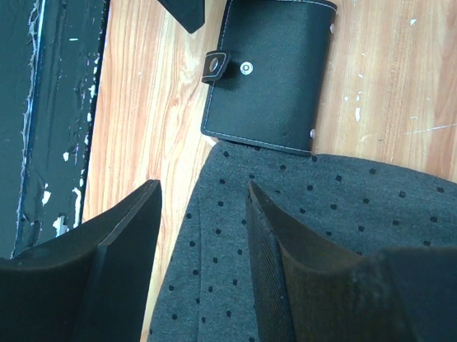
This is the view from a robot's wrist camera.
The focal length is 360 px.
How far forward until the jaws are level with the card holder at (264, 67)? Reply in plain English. Measured along the approach axis, the fingertips are short of the card holder at (264, 67) by 116 millimeters.
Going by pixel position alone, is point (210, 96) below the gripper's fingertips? No.
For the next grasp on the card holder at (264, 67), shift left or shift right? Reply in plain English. The lateral correction needed for the card holder at (264, 67) is to the right.
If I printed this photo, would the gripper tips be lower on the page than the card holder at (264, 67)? Yes.
